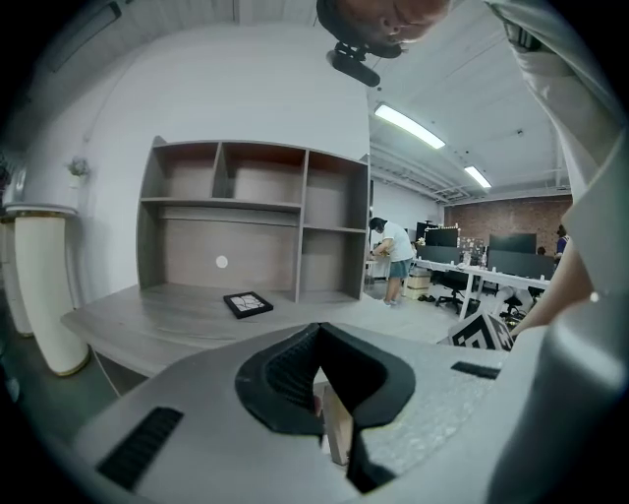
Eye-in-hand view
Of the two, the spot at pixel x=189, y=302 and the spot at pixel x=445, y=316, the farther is the spot at pixel x=445, y=316.
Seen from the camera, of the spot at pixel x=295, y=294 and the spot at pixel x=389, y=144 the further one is the spot at pixel x=389, y=144.
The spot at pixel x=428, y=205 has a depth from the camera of 4.16 m.
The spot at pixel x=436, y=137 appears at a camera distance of 1.45 m.
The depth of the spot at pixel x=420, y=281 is 2.52 m.
